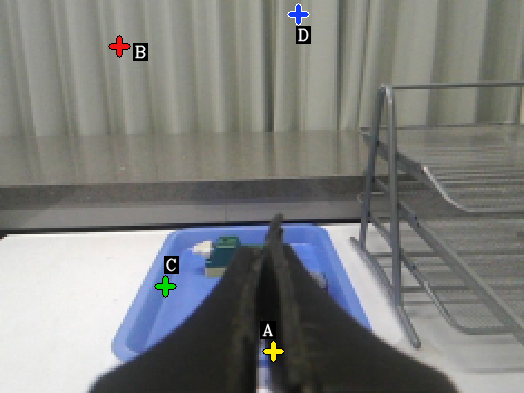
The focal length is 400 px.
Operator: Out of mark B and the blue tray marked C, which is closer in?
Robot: the blue tray marked C
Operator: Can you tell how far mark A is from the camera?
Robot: approx. 91 millimetres
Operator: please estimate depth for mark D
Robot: approx. 1208 millimetres
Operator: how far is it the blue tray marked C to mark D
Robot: approx. 956 millimetres
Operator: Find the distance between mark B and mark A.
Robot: approx. 1256 millimetres
